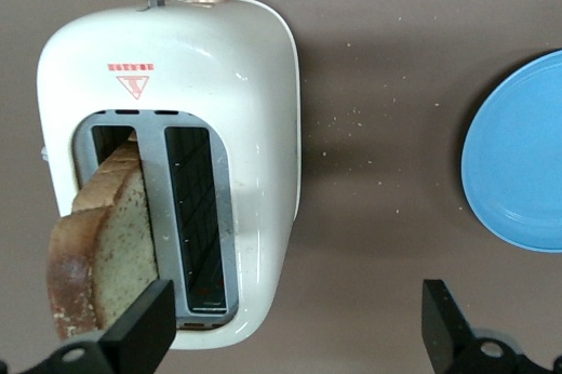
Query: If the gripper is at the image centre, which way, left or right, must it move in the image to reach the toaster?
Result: Left.
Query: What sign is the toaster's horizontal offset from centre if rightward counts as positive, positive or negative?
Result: Negative.
